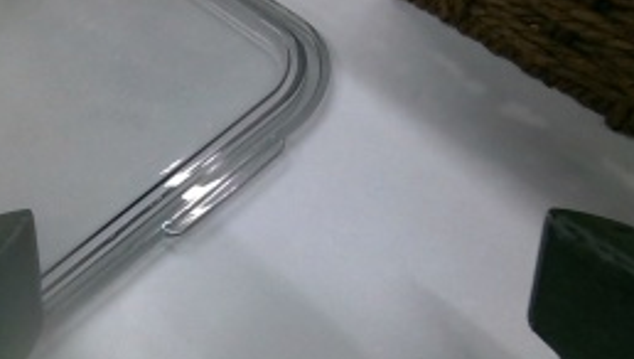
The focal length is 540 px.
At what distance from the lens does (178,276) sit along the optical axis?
13.1 cm

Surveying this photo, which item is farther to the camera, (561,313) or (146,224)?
(146,224)

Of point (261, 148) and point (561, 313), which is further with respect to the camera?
point (261, 148)

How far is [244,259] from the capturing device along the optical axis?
13.4cm

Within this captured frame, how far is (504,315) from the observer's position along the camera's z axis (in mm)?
127

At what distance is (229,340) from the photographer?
0.405ft

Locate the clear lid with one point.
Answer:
(20, 111)

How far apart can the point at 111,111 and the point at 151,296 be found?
0.206 ft

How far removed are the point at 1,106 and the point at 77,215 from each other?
54 mm

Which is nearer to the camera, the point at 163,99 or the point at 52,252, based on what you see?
the point at 52,252

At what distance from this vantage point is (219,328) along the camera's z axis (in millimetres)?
125

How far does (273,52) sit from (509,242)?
88 millimetres

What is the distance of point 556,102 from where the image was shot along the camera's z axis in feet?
0.518

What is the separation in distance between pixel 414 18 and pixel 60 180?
120 mm

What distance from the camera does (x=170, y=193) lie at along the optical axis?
0.143 meters

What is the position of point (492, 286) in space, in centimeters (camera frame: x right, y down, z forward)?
(4.0, 2.5, 13.0)

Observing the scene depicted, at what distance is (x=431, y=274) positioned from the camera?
0.433ft

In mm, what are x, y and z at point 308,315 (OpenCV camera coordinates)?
(-2, 32, 127)
